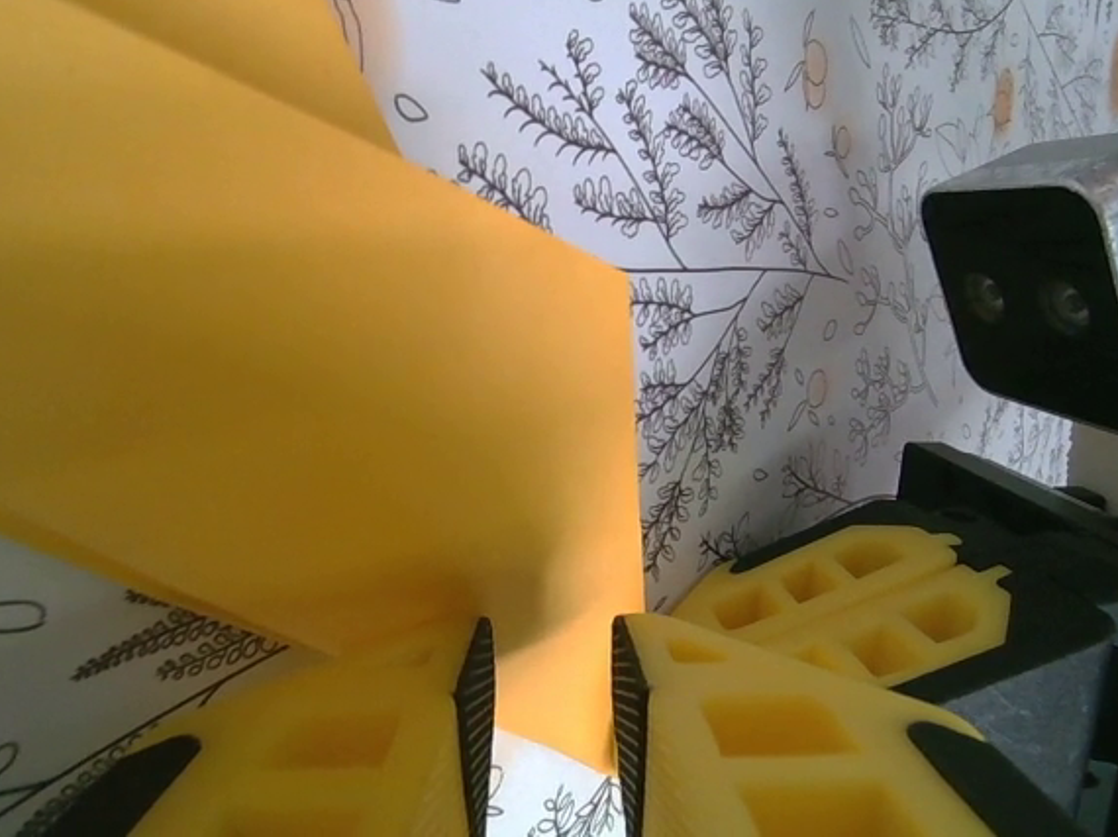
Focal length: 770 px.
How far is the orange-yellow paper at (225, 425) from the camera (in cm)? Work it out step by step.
True span ≈ 4.8 cm
Opposite edges: (159, 593), (341, 132)
Span in the image = √((341 − 159)² + (593 − 132)²) = 496 px
Depth = focal length × true span ÷ span in the image = 770 × 4.8 ÷ 496 = 7.5 cm
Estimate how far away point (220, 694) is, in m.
0.082
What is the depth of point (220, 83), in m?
0.070
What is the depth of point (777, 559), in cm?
14.4
